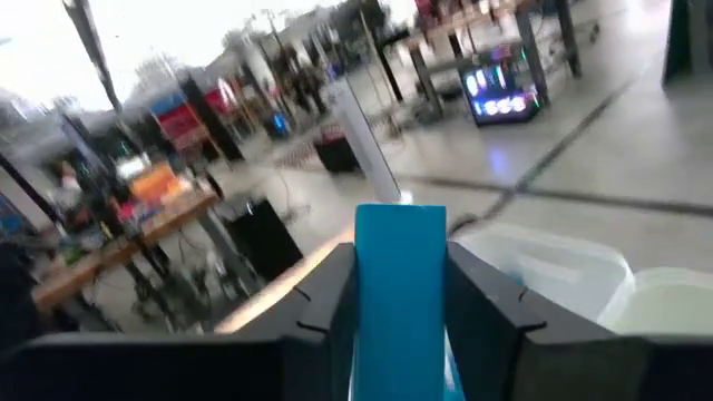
Operator: the depth at point (509, 330) in meters?
Robot: 0.06 metres
Operator: The blue block at (400, 280) is how far from point (509, 330) in meters?
Robot: 0.04 metres
Operator: How far away from the viewer does the blue block at (400, 280) sit in meters?
Robot: 0.10 metres
Operator: Please tell me whether point (648, 109) or point (246, 166) is farther from the camera.
Robot: point (246, 166)
Operator: Please give distance of point (220, 216) from point (648, 109). Measure in meters.
Robot: 2.71 metres
